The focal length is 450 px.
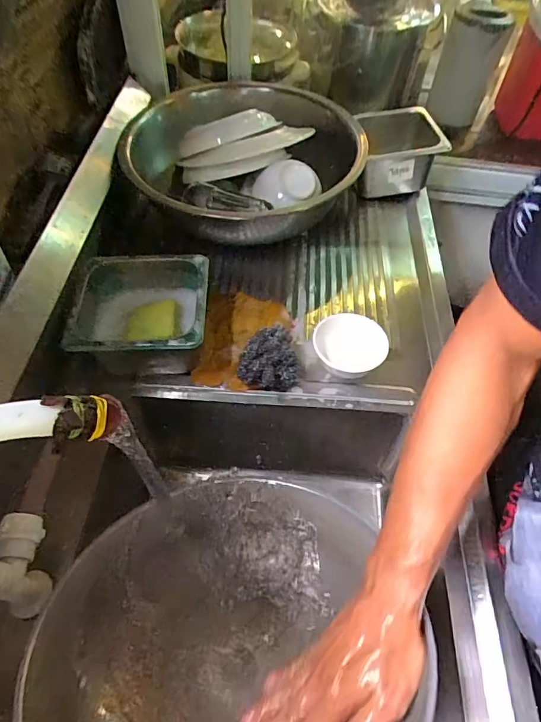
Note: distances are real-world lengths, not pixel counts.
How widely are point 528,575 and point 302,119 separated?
0.86m

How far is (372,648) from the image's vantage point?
0.36 metres

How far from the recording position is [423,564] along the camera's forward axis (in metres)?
0.37

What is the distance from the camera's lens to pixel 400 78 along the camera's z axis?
1113mm

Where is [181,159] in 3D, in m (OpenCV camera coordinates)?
(-0.156, -0.353, 0.795)

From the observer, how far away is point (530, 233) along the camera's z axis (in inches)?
10.88

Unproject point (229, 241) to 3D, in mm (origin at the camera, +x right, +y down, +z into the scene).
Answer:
(-69, -198, 757)

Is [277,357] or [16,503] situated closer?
[16,503]

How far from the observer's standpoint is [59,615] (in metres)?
0.44

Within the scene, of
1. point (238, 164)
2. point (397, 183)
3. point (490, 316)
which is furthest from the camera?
point (397, 183)

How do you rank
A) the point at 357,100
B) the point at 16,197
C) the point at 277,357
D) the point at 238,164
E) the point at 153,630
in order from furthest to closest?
the point at 357,100 > the point at 238,164 > the point at 16,197 > the point at 277,357 > the point at 153,630

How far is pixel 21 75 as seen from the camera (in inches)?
25.24

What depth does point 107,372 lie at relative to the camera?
2.016 feet

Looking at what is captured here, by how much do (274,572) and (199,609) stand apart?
8.9 centimetres

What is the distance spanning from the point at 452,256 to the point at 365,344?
0.76 m

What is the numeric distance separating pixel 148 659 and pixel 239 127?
0.79m

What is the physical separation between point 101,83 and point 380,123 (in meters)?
0.52

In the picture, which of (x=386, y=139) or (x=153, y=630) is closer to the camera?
(x=153, y=630)

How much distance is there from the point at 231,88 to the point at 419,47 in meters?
0.46

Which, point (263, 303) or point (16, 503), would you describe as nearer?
point (16, 503)

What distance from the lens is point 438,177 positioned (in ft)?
3.40

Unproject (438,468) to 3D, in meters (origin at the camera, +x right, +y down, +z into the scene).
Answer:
(0.136, 0.087, 0.368)

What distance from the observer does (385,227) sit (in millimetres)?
963
